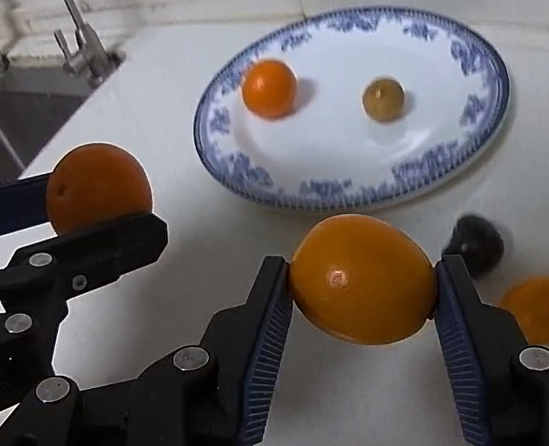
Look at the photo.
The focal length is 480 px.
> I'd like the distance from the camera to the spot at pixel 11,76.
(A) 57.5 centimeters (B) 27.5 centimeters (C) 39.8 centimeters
(A) 57.5 centimeters
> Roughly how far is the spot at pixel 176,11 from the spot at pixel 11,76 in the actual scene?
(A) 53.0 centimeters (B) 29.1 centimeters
(B) 29.1 centimeters
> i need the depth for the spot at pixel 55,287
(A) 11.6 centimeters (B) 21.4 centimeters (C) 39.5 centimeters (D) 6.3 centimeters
(A) 11.6 centimeters
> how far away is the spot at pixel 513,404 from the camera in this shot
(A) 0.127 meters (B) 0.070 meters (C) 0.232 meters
(B) 0.070 meters
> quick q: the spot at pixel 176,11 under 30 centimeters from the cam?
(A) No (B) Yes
(A) No
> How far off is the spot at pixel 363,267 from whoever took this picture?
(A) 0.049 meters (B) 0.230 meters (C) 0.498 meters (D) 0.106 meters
(D) 0.106 meters
